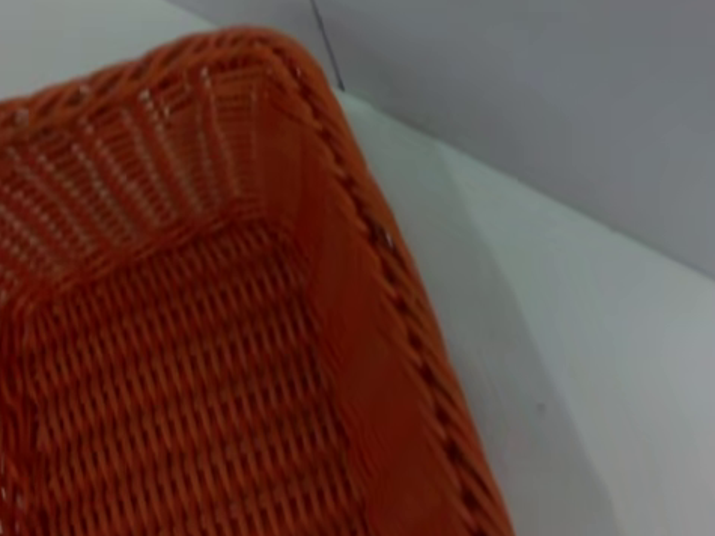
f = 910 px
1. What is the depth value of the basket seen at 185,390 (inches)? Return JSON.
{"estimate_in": 16.2}
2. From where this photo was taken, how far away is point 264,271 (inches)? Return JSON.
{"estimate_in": 17.0}
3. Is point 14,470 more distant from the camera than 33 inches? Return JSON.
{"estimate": false}
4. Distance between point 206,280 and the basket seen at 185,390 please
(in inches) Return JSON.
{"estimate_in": 2.2}
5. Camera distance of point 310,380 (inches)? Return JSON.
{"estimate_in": 15.9}
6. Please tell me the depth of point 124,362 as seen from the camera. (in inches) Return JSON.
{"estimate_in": 16.6}
